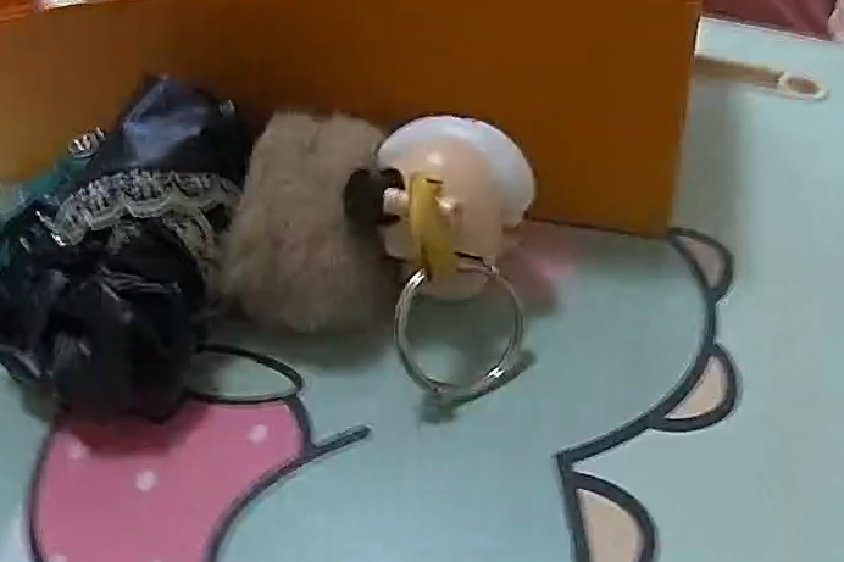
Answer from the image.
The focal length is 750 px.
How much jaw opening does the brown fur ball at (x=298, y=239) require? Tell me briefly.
Something like 3.4 centimetres.

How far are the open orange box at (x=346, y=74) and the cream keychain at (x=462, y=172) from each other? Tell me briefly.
5.1 centimetres

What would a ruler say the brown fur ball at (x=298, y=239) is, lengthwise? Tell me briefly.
I'd put the brown fur ball at (x=298, y=239) at 5.3 centimetres.

